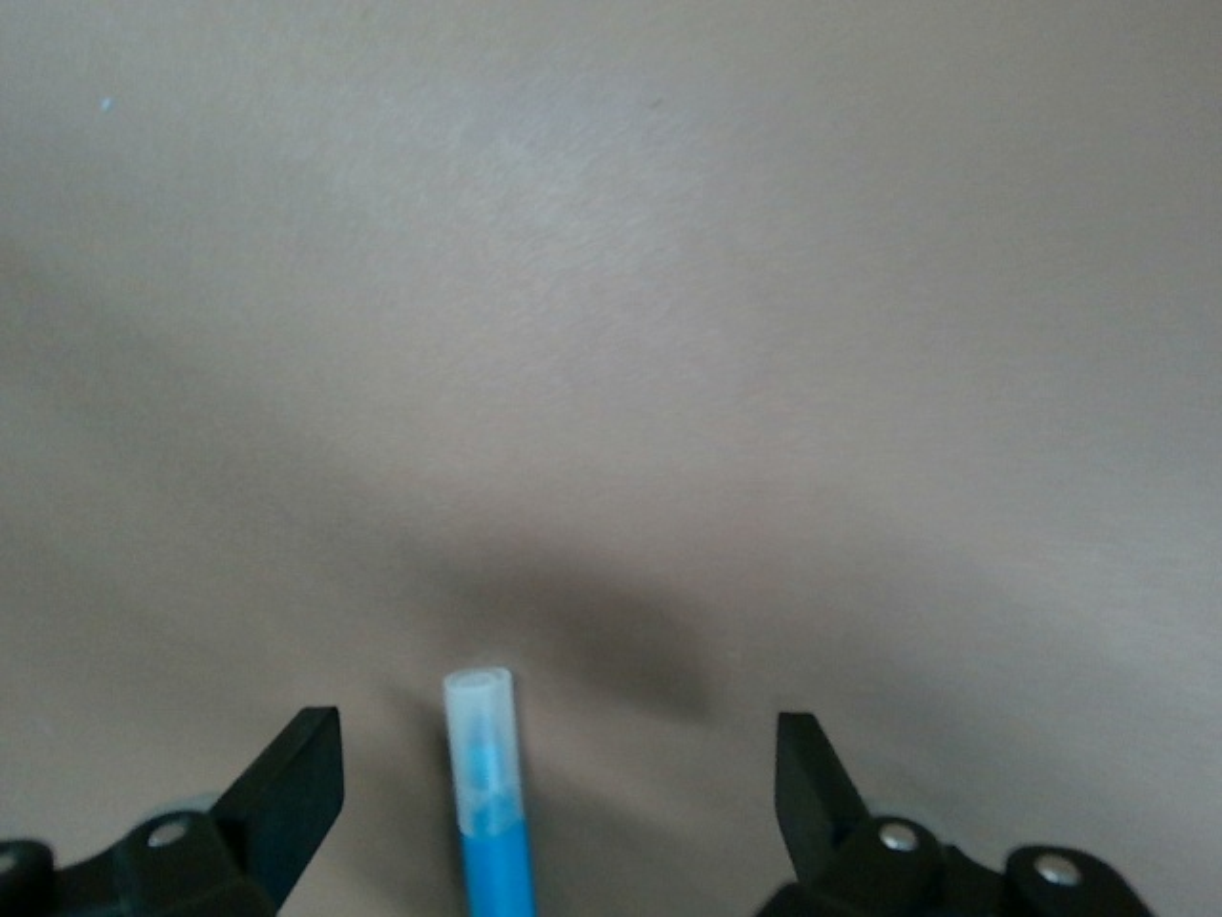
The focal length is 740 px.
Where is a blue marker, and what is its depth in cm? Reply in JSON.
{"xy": [482, 721], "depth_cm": 17.0}
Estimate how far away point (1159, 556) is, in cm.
16.1
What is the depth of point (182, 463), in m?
0.178
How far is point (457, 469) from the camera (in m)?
0.173
